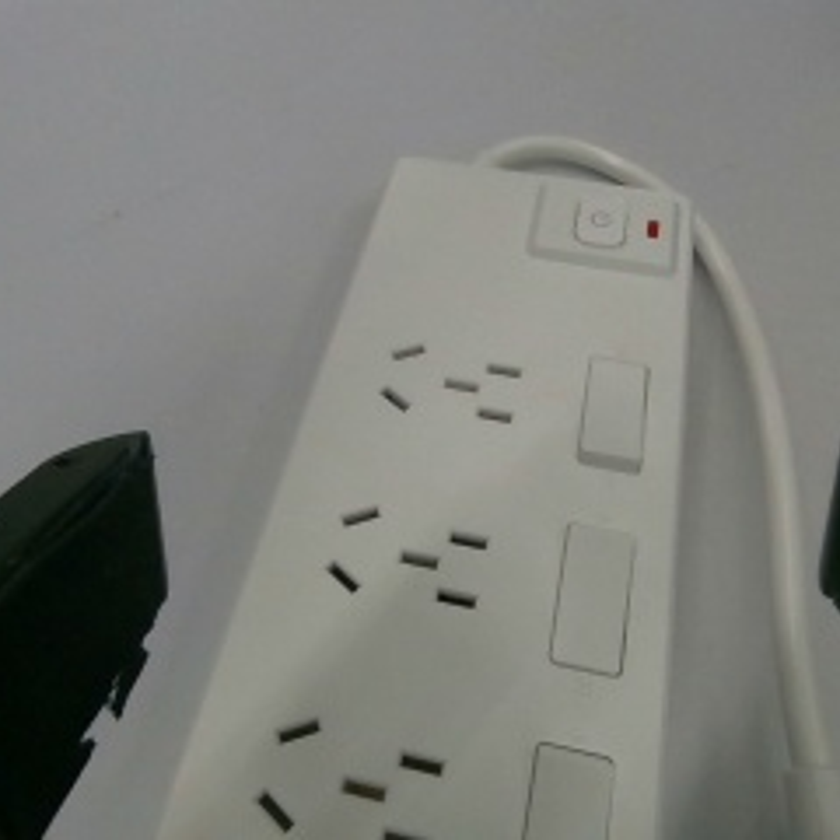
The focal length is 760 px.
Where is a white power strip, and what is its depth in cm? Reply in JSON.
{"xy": [435, 698], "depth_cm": 14.2}
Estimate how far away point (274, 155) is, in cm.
25.7
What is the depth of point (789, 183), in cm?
24.4
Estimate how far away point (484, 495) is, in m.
0.16
